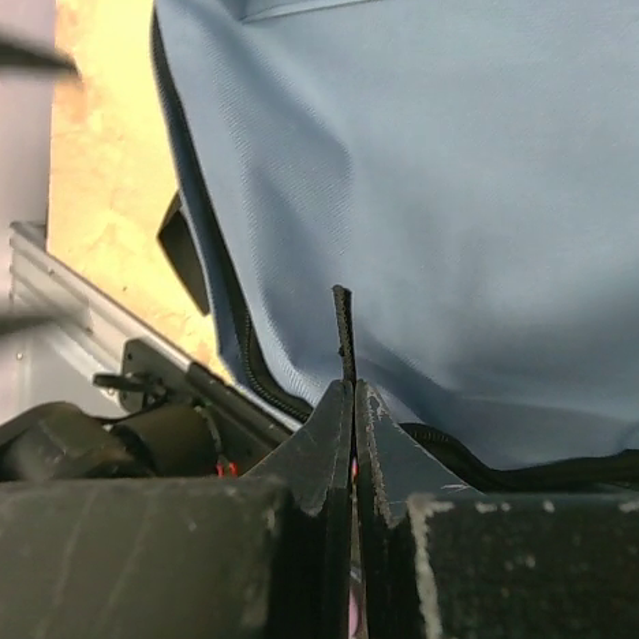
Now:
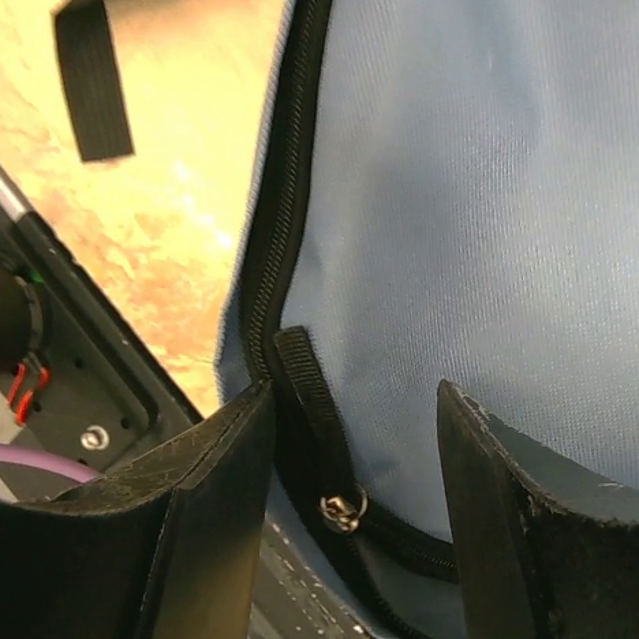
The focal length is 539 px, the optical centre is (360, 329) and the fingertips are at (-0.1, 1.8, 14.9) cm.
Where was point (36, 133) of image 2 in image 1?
[179, 311]
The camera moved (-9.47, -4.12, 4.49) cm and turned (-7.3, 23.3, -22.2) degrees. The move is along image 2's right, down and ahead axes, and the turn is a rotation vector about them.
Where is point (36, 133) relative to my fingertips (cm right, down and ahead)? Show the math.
Match in image 1: (179, 311)
Lens distortion: small
Corrected for the turn = (179, 311) rotated by (7.3, -23.3, 22.2) degrees = (-80, 90)
Shift in x = -80 − 36 = -116 px
Pixels from centre = -80 − 360 = -440 px
Depth = (focal length × move right − pixels from centre × move ahead) / shift = (539 × (-9.47) − (-440) × 4.49) / (-116) = (-5104.33 − (-1975.6)) / (-116) = -3128.73 / (-116) = 27.0 cm
Right of the camera ≈ -16.5 cm
Down from the camera ≈ -9.9 cm
From the fingertips = (right, down, depth) − fingertips = (-16.5, -9.9, 27.0) − (-0.1, 1.8, 14.9) = (-16.4, -11.7, 12.1) cm
Between the fingers? no
